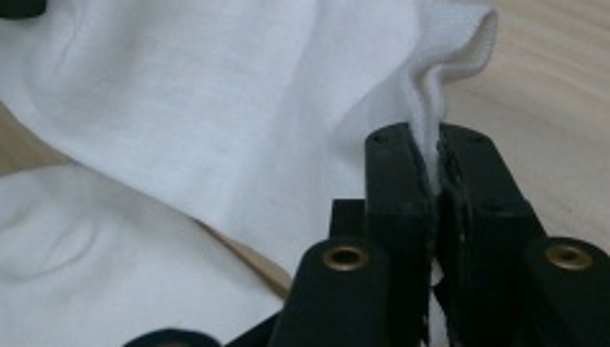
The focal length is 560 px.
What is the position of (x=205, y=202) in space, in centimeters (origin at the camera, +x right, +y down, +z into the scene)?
(-2.9, 0.9, 17.3)

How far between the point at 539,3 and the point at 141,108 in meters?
0.148

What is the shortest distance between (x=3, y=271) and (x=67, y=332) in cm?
3.9

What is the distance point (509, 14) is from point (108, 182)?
0.162m

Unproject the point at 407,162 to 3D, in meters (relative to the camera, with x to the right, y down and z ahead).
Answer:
(0.017, -0.002, 0.088)

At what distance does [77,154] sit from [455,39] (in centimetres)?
12.4

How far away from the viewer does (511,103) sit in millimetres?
185

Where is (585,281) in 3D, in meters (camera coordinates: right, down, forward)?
(0.033, 0.013, 0.063)

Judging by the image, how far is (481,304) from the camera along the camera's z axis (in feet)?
0.246

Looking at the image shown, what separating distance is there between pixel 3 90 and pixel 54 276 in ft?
0.214

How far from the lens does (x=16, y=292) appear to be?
0.688ft

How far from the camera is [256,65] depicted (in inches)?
6.65

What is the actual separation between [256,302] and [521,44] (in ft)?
0.422

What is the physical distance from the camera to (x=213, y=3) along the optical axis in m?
0.173

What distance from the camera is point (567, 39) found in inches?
7.43

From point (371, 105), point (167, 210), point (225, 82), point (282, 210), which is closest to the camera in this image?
point (371, 105)

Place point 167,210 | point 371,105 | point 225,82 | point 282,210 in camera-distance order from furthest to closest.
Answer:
point 167,210 → point 225,82 → point 282,210 → point 371,105

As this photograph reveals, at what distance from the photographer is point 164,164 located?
17.7cm

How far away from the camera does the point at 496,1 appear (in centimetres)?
20.5

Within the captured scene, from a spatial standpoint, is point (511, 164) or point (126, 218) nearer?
point (511, 164)

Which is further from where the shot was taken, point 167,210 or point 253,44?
point 167,210

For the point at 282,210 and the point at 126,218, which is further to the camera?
the point at 126,218

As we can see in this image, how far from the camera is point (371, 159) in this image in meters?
0.090
